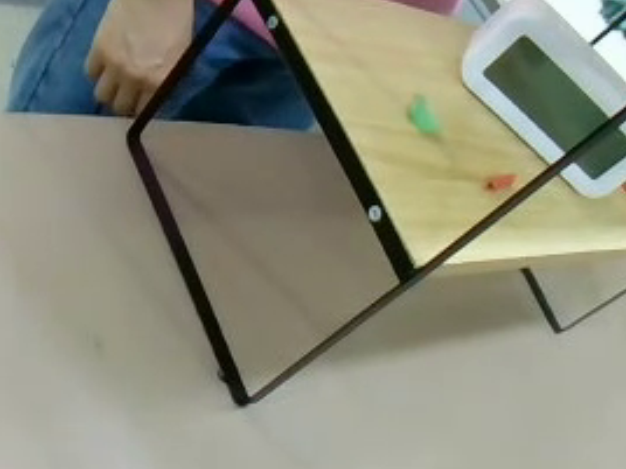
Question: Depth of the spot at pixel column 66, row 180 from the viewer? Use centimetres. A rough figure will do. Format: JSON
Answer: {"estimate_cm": 56}

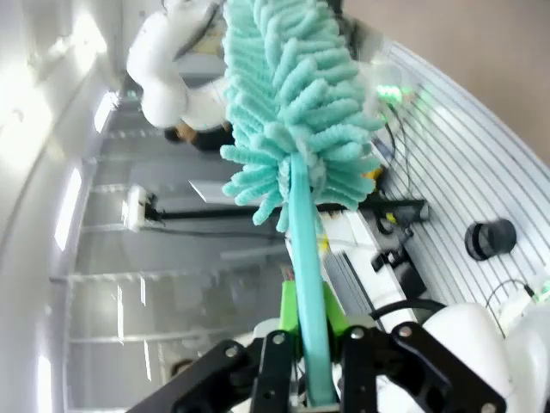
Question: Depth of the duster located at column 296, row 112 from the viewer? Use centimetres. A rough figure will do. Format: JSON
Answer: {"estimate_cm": 15}

